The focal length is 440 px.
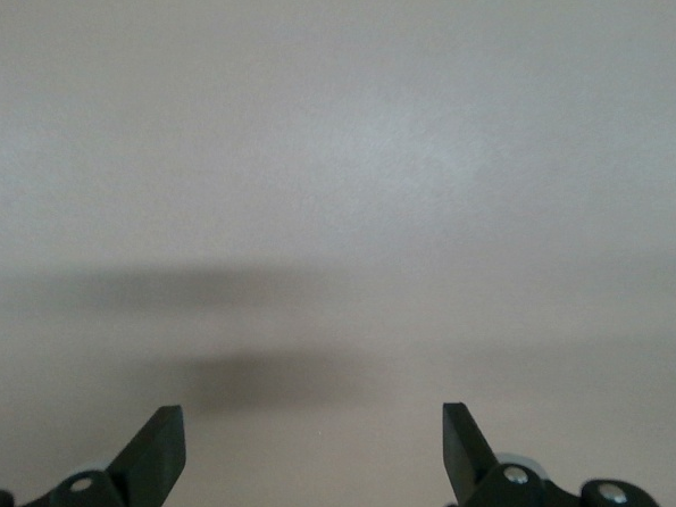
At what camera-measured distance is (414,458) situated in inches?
11.80

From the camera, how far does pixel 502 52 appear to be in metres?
0.283

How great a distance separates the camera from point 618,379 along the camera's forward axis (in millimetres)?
305

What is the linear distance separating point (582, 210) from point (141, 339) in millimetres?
306

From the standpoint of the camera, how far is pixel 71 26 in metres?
0.267

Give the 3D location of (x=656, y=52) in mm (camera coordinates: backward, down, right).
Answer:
(-286, -134, 212)

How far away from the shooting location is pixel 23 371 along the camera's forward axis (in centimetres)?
28.4

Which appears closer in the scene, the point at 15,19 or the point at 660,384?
the point at 15,19

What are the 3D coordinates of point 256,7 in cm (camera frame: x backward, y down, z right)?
(-27.4, -15.5, -5.1)

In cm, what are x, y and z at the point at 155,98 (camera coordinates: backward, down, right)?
(-27.7, -9.8, -11.5)

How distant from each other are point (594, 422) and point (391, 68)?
11.07 inches

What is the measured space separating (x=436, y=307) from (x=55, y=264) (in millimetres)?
249

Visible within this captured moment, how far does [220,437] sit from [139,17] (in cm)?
27.2

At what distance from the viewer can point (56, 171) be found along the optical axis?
27.6 cm

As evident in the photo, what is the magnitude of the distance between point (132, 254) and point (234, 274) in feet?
0.218

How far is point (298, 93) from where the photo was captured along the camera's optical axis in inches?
11.07

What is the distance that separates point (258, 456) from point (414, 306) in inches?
5.71

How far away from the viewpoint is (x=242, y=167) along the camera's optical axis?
0.927 ft

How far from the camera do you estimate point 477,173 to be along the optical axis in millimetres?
292
